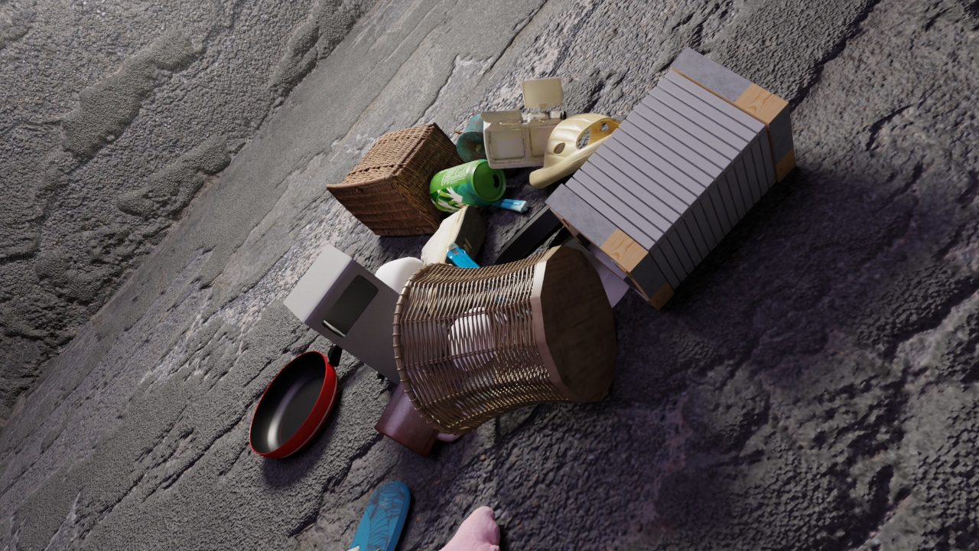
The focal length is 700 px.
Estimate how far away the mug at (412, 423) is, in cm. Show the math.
Edges: (396, 387), (456, 440)
True size ≈ 11.5 cm
Size in pixels = √((456 - 396)² + (440 - 387)²) = 80 px
Distance from the camera = focal length · true size / size in pixels = 700 · 11.5 / 80 = 100.6 cm
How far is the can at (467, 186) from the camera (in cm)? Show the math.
Edges: (429, 193), (505, 177)
True size ≈ 14.2 cm
Size in pixels = √((505 - 429)² + (193 - 177)²) = 78 px
Distance from the camera = focal length · true size / size in pixels = 700 · 14.2 / 78 = 127.4 cm
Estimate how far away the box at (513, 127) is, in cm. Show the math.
Edges: (525, 80), (525, 167)
True size ≈ 14.3 cm
Size in pixels = 167 - 80 = 87 px
Distance from the camera = focal length · true size / size in pixels = 700 · 14.3 / 87 = 115.1 cm
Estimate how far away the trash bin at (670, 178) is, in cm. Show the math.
Edges: (760, 87), (600, 259)
True size ≈ 28.4 cm
Size in pixels = √((760 - 600)² + (259 - 87)²) = 235 px
Distance from the camera = focal length · true size / size in pixels = 700 · 28.4 / 235 = 84.6 cm
